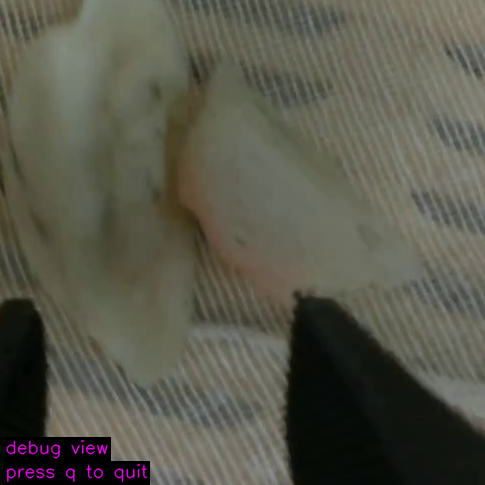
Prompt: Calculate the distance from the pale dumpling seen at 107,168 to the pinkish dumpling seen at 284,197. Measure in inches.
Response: roughly 1 inch

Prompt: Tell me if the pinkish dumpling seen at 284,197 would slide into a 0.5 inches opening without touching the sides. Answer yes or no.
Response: No

